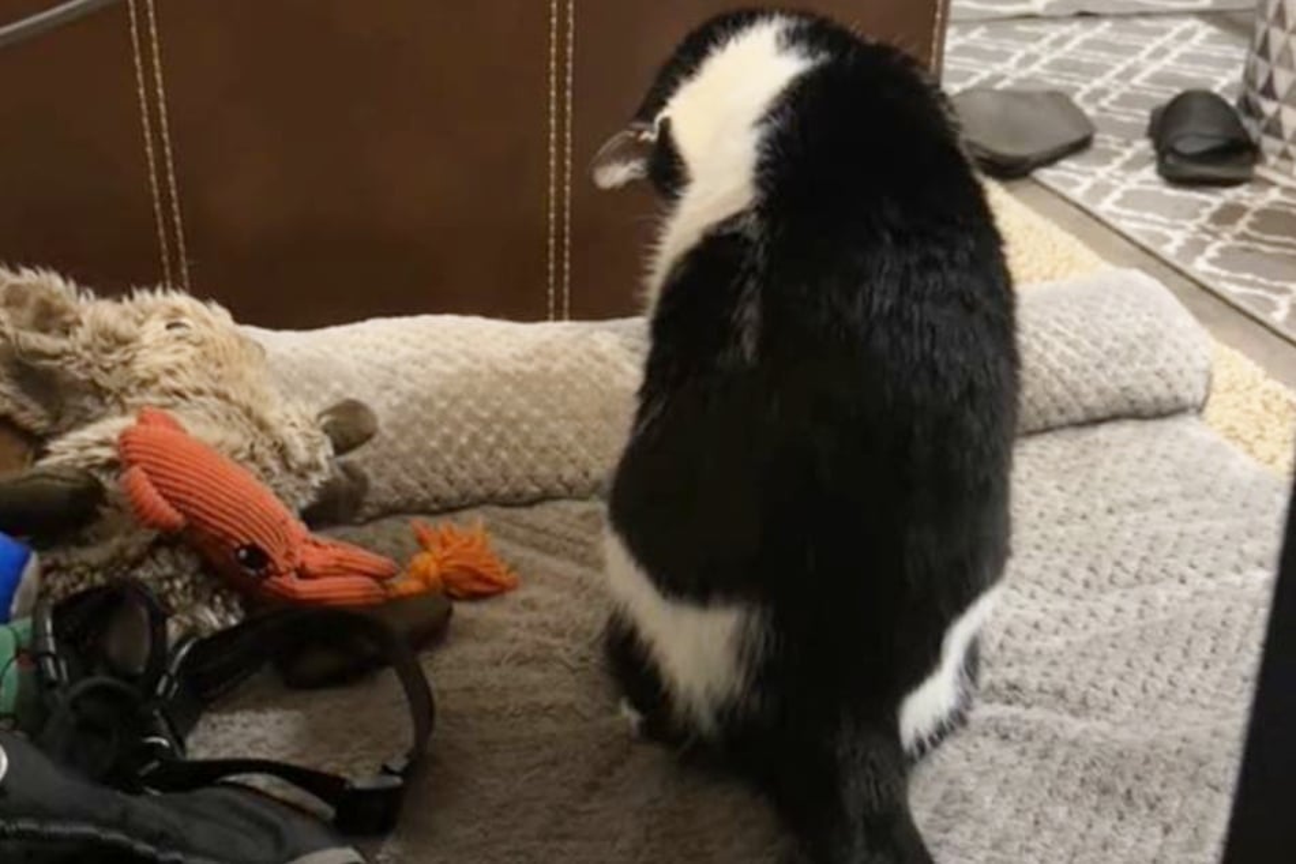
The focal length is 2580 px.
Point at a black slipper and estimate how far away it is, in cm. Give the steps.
Position in the image: (1020, 128)
Endpoints: (960, 124), (1092, 132)
Size in the image = √((1092 - 960)² + (132 - 124)²) = 132 px
Real size ≈ 14.4 cm
Distance from the camera = focal length × real size / size in the image = 2580 × 14.4 / 132 = 281.5 cm
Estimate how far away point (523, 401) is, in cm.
182.7
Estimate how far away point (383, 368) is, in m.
1.82
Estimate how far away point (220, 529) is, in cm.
156.1
